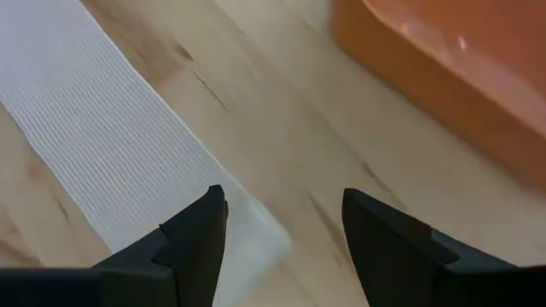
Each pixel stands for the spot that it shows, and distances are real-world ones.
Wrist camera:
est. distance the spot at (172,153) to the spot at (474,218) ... 23 centimeters.
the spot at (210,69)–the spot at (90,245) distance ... 16 centimeters.
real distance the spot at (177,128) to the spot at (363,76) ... 15 centimeters.
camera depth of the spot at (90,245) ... 23 centimeters.
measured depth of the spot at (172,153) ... 24 centimeters.
